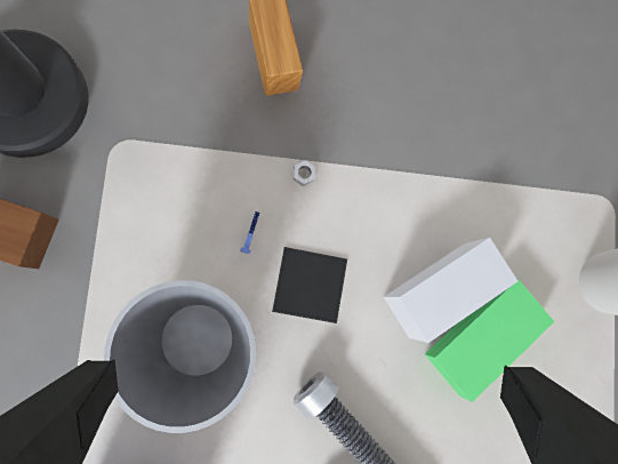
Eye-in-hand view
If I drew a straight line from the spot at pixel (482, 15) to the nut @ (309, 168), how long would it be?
~20.1 cm.
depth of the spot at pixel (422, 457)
~39.0 cm.
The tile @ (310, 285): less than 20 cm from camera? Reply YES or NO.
NO.
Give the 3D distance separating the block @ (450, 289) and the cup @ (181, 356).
~19.5 cm.
